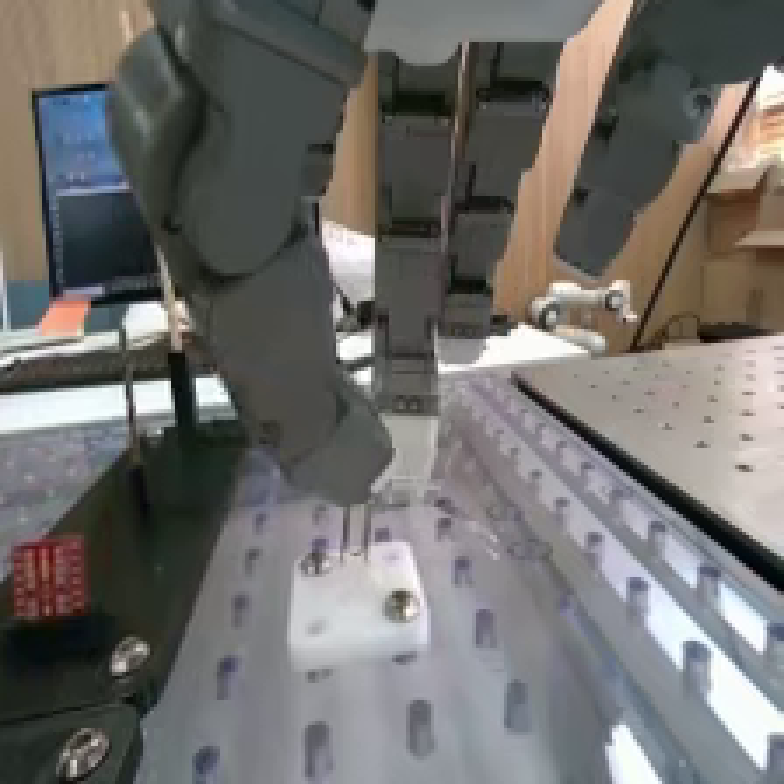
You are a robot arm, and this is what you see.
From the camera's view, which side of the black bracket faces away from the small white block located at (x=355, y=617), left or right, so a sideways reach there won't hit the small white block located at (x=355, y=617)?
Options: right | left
left
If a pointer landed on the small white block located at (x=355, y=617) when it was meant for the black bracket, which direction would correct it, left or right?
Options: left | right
left
